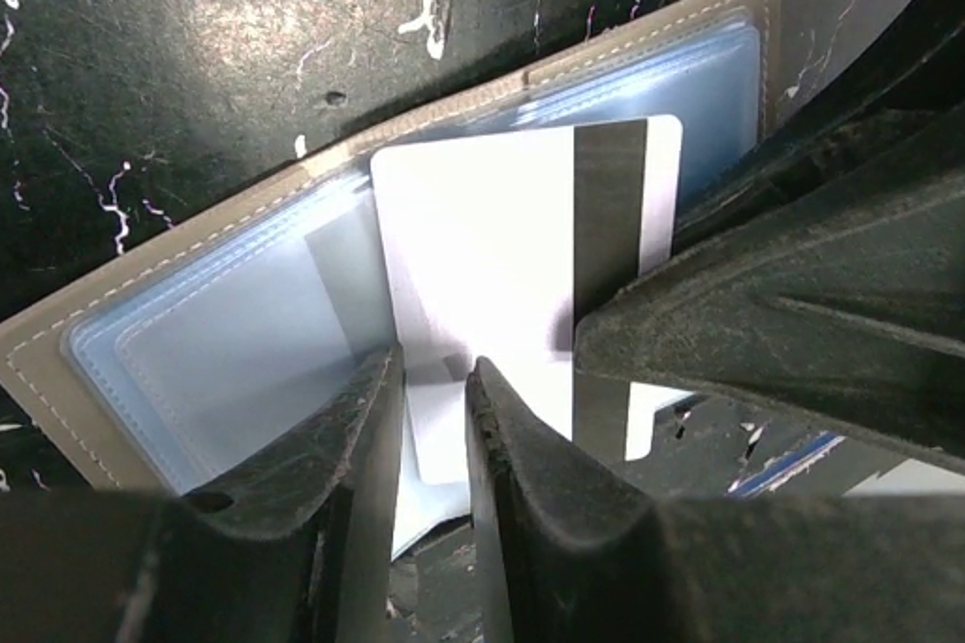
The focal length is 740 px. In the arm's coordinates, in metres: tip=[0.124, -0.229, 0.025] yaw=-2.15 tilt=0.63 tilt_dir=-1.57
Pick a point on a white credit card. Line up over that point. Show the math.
White credit card: pixel (514, 232)
Spot straight below the gripper: (424, 362)
Offset right in the picture: about 0.014 m
Offset up in the picture: about 0.030 m
Picture right, in the arm's axes = (cos(yaw), sin(yaw)) = (cos(-2.15), sin(-2.15)) = (-0.547, -0.837)
Picture up, in the arm's axes = (-sin(yaw), cos(yaw)) = (0.837, -0.547)
Move = offset right * picture right + offset up * picture up = 0.014 * (-0.547, -0.837) + 0.030 * (0.837, -0.547) = (0.017, -0.028) m
Goal = tip + move = (0.124, -0.229) + (0.017, -0.028) = (0.141, -0.257) m
Distance to move = sqrt(0.017^2 + (-0.028)^2) = 0.033 m
Lined up to begin with (within 0.02 m)? 0.033 >= 0.02, so no
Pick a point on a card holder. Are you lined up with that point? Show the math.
Card holder: pixel (200, 345)
Spot straight below the gripper: (424, 362)
Offset right in the picture: about -0.042 m
Offset up in the picture: about 0.017 m
Picture right, in the arm's axes = (cos(yaw), sin(yaw)) = (cos(-2.15), sin(-2.15)) = (-0.547, -0.837)
Picture up, in the arm's axes = (-sin(yaw), cos(yaw)) = (0.837, -0.547)
Move = offset right * picture right + offset up * picture up = -0.042 * (-0.547, -0.837) + 0.017 * (0.837, -0.547) = (0.037, 0.026) m
Goal = tip + move = (0.124, -0.229) + (0.037, 0.026) = (0.161, -0.203) m
Distance to move = sqrt(0.037^2 + 0.026^2) = 0.045 m
Lined up (within 0.02 m)? 0.045 >= 0.02, so no
